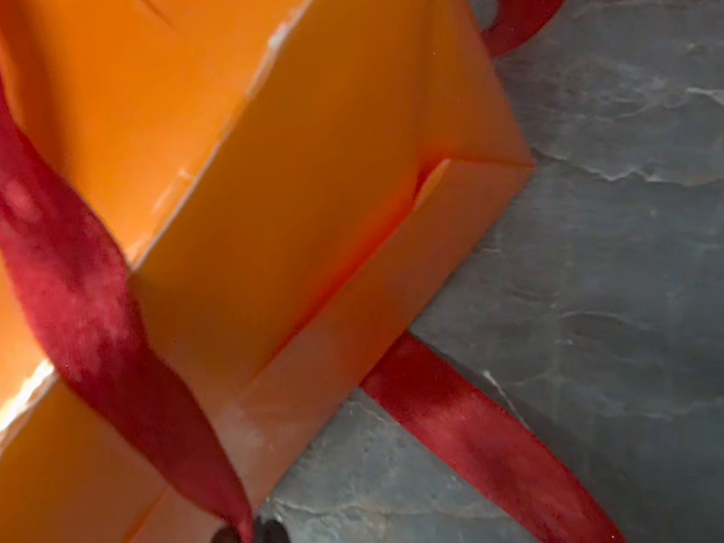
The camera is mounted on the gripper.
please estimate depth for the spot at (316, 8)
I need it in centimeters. 7.0 centimeters
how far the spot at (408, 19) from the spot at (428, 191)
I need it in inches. 1.7 inches
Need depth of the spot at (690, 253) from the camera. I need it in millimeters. 155 millimeters
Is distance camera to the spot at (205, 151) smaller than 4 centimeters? Nope
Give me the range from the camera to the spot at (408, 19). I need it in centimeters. 8.3 centimeters
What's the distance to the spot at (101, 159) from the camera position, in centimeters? 7.7 centimeters
